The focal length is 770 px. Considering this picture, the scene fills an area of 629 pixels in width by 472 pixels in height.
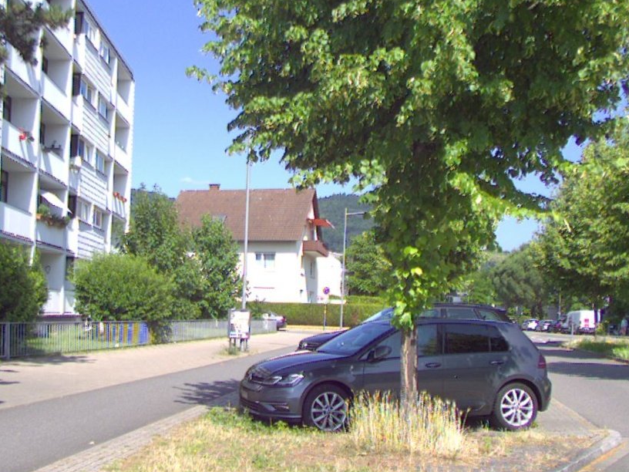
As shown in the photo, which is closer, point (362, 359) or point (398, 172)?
point (398, 172)

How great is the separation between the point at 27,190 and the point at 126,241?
425 cm

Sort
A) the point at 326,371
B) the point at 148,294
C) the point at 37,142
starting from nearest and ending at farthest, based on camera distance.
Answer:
1. the point at 326,371
2. the point at 148,294
3. the point at 37,142

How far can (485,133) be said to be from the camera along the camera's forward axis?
857 centimetres

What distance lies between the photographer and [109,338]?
2396 centimetres

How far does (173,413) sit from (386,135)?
457 centimetres

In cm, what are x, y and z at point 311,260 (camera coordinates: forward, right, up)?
(6954, -44, -210)

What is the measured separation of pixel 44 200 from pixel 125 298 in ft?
33.9

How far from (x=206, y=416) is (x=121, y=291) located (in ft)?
47.8

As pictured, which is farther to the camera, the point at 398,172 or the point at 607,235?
the point at 607,235

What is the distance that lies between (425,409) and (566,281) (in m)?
33.3

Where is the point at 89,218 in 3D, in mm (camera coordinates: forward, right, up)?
(35185, -10614, 857)

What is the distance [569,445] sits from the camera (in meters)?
8.59

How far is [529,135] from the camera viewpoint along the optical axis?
291 inches

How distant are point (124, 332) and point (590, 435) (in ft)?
55.9

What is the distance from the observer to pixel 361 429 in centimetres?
793

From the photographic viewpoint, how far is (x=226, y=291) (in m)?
42.8

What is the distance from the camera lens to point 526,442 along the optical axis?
8.67 metres

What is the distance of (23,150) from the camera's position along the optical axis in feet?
86.5

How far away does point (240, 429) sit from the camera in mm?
8619

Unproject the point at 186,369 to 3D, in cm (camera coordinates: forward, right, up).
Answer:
(1662, -284, -282)

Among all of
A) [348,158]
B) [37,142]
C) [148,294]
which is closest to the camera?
[348,158]

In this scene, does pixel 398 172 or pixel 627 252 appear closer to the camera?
pixel 398 172
